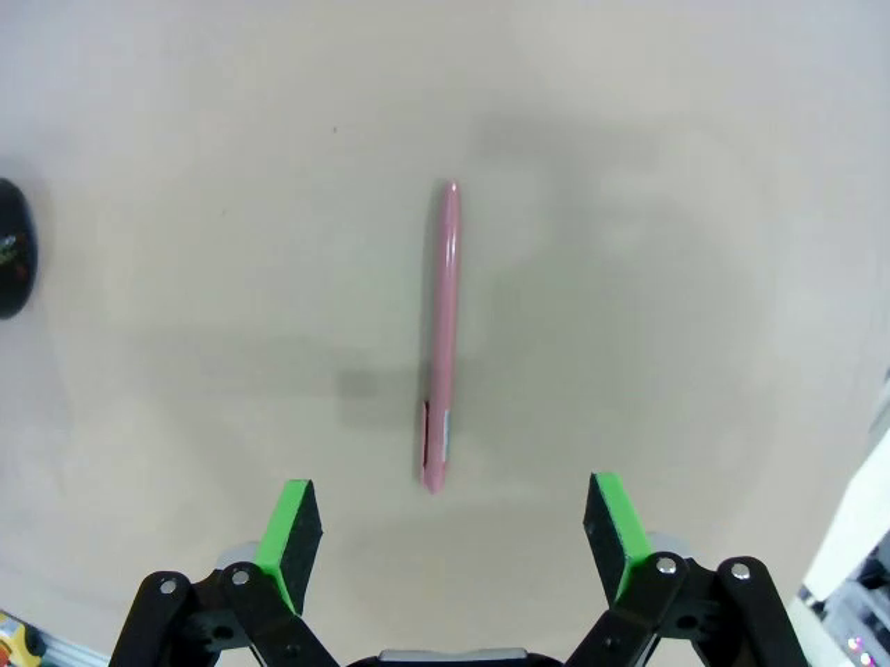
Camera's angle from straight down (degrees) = 15°
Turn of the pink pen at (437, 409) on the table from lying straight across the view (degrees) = 86°
